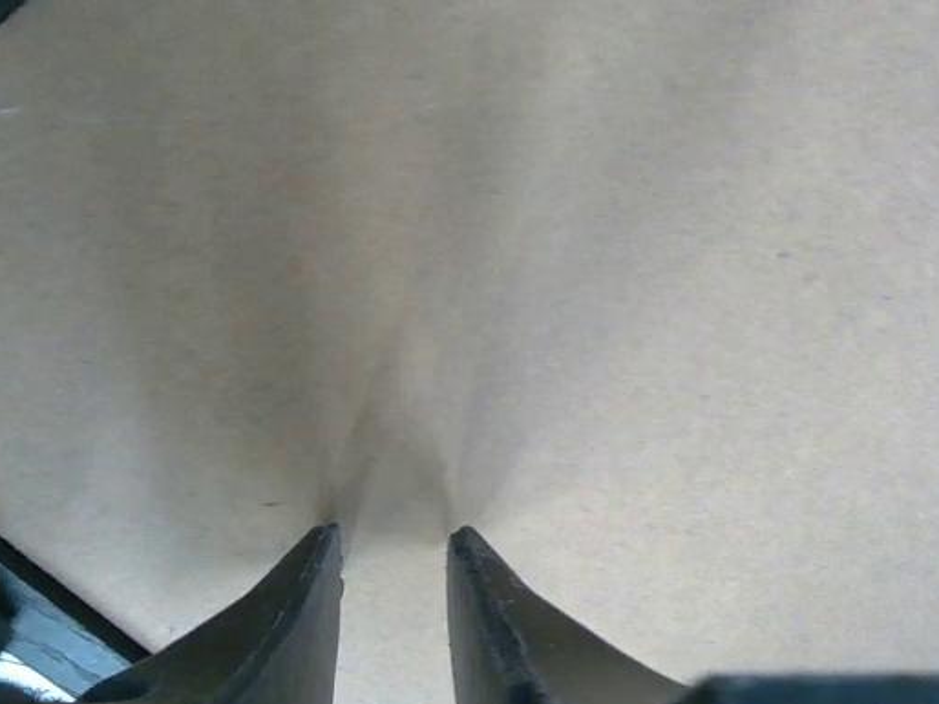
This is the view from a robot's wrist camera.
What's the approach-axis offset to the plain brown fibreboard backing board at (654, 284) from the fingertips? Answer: Approx. 3.0 centimetres.
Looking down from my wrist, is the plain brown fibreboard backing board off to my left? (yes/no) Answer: No.
